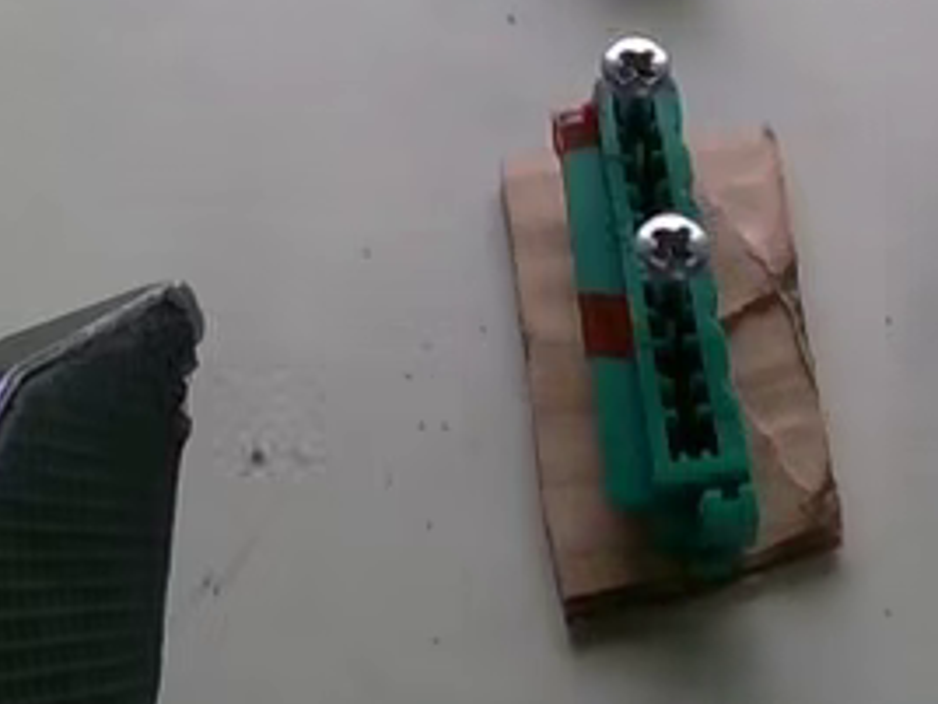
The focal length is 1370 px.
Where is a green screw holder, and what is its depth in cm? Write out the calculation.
Location: (670, 425)
Endpoints: (603, 61), (695, 571)
Size in the image = sqrt((695 - 603)^2 + (571 - 61)^2) = 518 px
Real size ≈ 4.9 cm
Distance = focal length * real size / size in the image = 1370 * 4.9 / 518 = 13.0 cm
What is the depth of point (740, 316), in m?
0.136
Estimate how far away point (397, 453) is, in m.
0.129
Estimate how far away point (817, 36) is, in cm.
15.6
